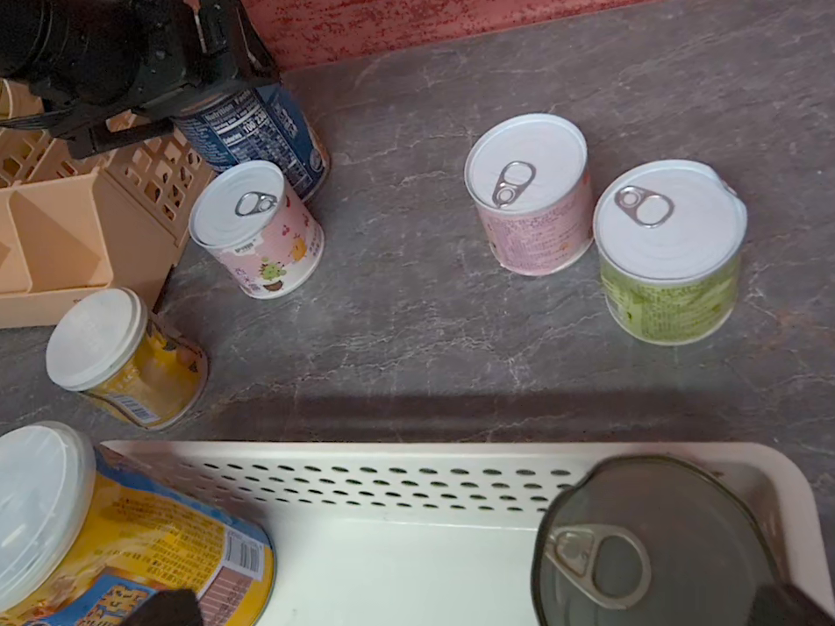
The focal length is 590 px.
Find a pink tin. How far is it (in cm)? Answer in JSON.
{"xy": [524, 168], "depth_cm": 35.8}
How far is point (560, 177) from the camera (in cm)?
34.6
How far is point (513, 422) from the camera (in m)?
0.339
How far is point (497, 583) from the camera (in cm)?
29.3
